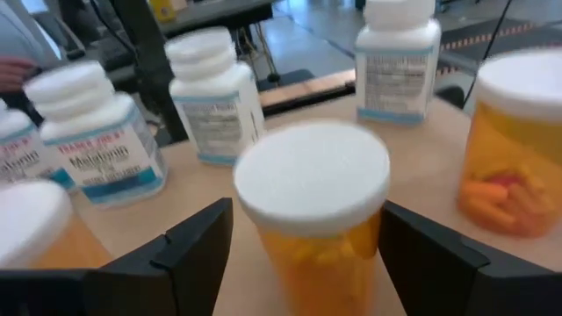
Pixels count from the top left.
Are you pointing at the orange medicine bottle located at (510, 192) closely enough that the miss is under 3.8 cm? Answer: no
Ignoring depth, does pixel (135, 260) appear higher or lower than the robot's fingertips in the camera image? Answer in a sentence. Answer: Pixel (135, 260) is lower in the camera image.
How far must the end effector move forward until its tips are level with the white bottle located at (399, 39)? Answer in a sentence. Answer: Ignoring sideways offset, the white bottle located at (399, 39) is ahead of the fingertips along the tool axis by 10.2 cm.
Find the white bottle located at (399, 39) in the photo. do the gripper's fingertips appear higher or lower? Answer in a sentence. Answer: In the photo, the gripper's fingertips appear lower than the white bottle located at (399, 39).
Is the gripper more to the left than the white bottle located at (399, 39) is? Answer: yes
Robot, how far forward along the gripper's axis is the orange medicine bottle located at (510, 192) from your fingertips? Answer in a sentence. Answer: Depth-wise, along the approach, the orange medicine bottle located at (510, 192) lies in front of the fingers by 1.2 cm.
